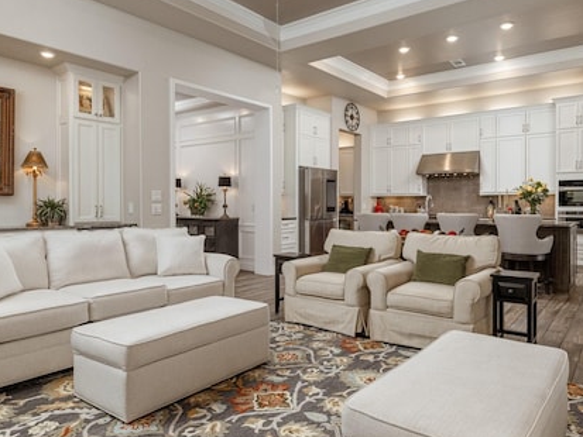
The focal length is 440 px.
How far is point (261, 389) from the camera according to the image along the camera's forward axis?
2666 mm

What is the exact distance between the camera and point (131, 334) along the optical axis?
240 cm

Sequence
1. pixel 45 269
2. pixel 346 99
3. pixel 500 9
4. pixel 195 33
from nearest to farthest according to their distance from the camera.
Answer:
pixel 45 269 → pixel 500 9 → pixel 195 33 → pixel 346 99

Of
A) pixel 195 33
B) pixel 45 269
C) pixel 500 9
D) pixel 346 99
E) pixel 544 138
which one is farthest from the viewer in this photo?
pixel 346 99

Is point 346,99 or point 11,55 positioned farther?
point 346,99

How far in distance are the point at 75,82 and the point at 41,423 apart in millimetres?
3573

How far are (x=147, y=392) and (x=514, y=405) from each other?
176 centimetres

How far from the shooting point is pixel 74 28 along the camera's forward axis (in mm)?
4410

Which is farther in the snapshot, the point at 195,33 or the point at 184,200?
the point at 184,200

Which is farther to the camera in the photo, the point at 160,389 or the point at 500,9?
the point at 500,9

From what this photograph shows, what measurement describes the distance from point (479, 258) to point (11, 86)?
479cm

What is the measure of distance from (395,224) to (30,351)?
15.2 feet

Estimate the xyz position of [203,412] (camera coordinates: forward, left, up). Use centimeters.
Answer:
(240, 46, -103)

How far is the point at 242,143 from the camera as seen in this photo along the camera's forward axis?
7433 millimetres

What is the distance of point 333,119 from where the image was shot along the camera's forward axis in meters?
8.09

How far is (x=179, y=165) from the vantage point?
28.3 feet

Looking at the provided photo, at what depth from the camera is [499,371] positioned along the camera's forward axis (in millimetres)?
1685

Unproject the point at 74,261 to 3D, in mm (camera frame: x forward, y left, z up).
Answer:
(3587, 1674, -332)

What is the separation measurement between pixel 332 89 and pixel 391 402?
22.3 feet

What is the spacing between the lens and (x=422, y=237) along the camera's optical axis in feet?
12.8

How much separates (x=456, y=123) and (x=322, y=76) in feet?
9.49

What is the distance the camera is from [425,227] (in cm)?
616

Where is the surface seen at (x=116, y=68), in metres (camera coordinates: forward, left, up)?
(4.83, 1.83, 1.60)
